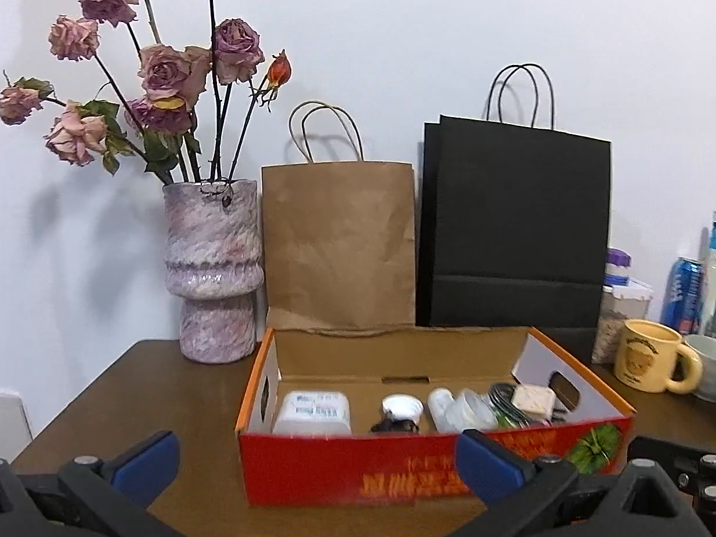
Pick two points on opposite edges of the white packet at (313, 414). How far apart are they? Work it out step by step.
Physical size ≈ 6.2 cm
Opposite edges: (278, 414), (349, 414)
Apparent size = 349 - 278 = 71 px
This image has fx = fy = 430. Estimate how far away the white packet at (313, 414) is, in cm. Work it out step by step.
Distance from the camera = focal length * physical size / apparent size = 430 * 6.2 / 71 = 37.5 cm
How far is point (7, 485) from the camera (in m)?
0.07
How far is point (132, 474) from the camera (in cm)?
10.5
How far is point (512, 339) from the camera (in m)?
0.51
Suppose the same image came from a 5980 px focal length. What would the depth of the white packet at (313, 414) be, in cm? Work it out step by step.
Distance from the camera = focal length * physical size / apparent size = 5980 * 6.2 / 71 = 522.2 cm
